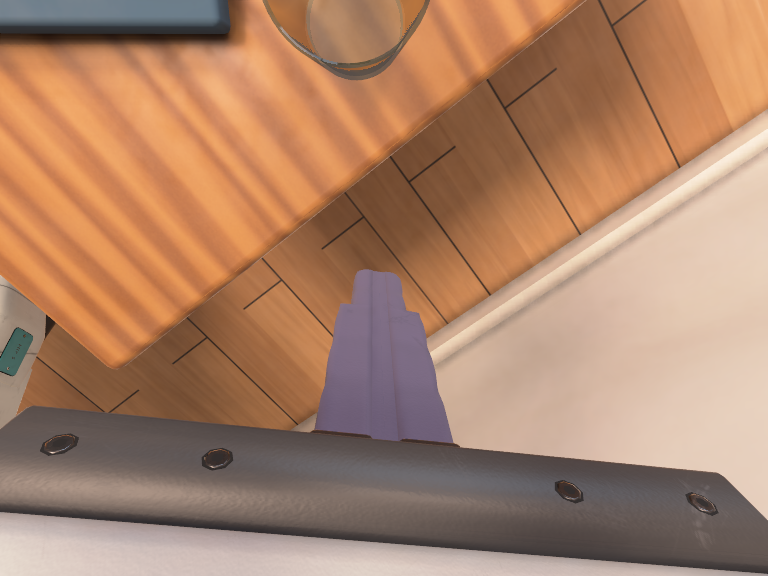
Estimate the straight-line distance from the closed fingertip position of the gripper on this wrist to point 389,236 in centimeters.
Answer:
90.3

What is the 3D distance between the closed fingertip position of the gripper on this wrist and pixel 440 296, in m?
0.969

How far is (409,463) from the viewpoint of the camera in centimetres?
7.3

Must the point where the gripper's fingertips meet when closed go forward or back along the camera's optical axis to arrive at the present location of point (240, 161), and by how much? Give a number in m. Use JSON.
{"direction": "forward", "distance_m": 0.102}

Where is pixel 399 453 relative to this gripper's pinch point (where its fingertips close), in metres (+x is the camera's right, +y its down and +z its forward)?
(0.007, 0.026, -0.134)

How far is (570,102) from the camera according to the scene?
3.271 feet

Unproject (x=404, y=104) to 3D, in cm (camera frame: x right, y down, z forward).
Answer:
(1.4, -13.0, 29.9)

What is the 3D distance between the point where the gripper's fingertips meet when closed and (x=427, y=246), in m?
0.919

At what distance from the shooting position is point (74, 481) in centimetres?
6.0

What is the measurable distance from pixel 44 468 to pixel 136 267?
1.034 feet

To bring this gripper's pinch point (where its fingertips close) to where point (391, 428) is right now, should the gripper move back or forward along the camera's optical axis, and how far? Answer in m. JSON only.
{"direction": "back", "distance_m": 0.110}

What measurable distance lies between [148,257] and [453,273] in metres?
0.889

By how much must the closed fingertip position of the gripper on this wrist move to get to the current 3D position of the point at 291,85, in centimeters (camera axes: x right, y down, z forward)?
(-6.0, -14.3, 8.5)

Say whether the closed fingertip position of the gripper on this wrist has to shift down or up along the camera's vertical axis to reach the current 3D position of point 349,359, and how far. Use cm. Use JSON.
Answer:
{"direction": "down", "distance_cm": 1.8}

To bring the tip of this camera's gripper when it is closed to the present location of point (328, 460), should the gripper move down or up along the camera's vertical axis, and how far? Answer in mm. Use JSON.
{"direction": "down", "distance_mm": 26}

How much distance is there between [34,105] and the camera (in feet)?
0.963

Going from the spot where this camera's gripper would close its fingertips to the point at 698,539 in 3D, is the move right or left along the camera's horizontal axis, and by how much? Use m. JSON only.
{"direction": "right", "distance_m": 0.053}

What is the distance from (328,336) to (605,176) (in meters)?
0.835

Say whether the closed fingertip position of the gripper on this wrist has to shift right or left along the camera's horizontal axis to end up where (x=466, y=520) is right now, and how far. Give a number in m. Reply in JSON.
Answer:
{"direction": "right", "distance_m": 0.017}

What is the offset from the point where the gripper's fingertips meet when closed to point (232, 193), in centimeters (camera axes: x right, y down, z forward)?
(-10.9, -7.4, 11.0)
